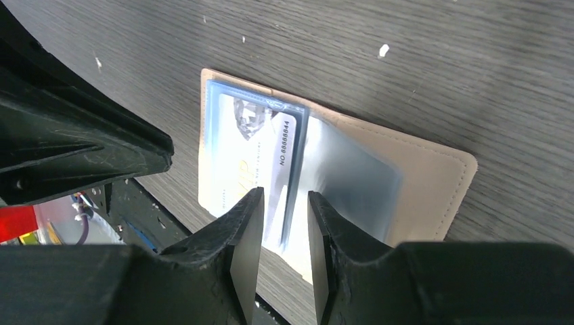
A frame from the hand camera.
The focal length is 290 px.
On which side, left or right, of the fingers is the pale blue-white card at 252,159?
Left
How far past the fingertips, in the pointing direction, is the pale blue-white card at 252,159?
2.9 cm
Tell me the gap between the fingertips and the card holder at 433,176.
7.0 cm
